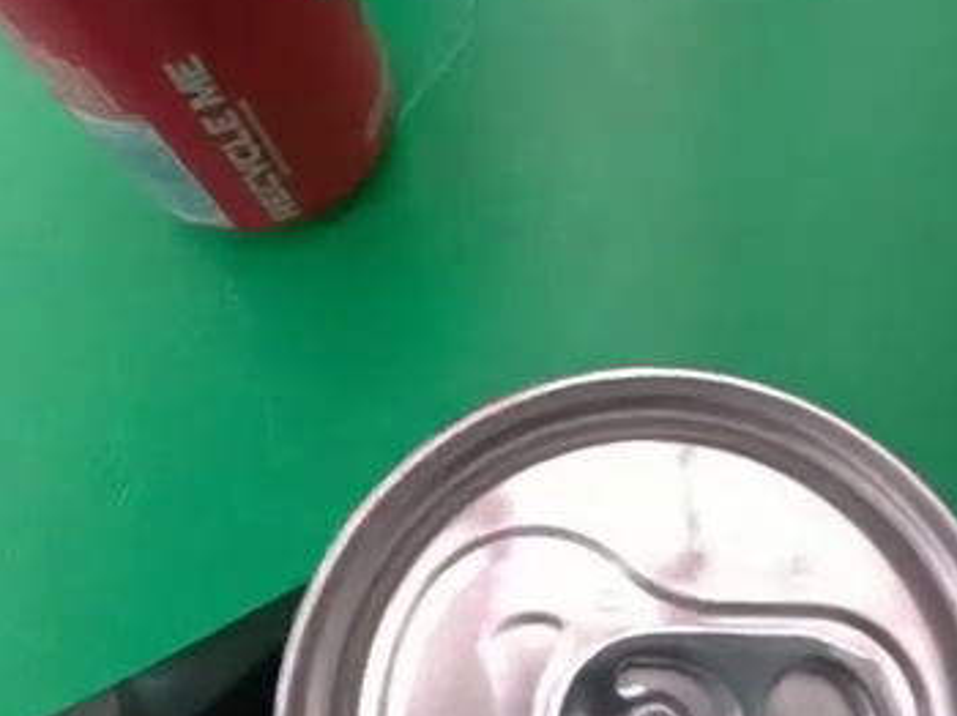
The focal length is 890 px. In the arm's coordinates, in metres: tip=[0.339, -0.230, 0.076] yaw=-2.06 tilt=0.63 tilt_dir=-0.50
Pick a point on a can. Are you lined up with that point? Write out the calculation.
Can: pixel (660, 698)
Where the gripper would land if it went straight down: (656, 613)
Gap right in the image ≈ -0.004 m
Gap up in the image ≈ -0.011 m
Image right, in the arm's axes = (cos(yaw), sin(yaw)) = (cos(-2.06), sin(-2.06)) = (-0.470, -0.883)
Image up, in the arm's axes = (-sin(yaw), cos(yaw)) = (0.883, -0.470)
Move = gap right * image right + gap up * image up = -0.004 * (-0.470, -0.883) + (-0.011) * (0.883, -0.470) = (-0.008, 0.009) m
Goal = tip + move = (0.339, -0.230) + (-0.008, 0.009) = (0.331, -0.221) m
Length of the move = sqrt((-0.008)^2 + 0.009^2) = 0.012 m
Lined up (within 0.02 m)? 0.012 < 0.02, so yes
